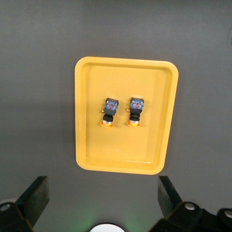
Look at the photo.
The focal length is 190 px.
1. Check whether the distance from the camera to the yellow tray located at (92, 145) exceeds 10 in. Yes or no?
yes
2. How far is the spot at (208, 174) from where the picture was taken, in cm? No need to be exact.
about 59 cm
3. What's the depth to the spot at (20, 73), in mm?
about 519 mm
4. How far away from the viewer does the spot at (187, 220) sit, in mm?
about 95 mm
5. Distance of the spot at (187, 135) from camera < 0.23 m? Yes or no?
no
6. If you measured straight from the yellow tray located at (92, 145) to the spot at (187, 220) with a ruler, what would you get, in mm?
about 496 mm
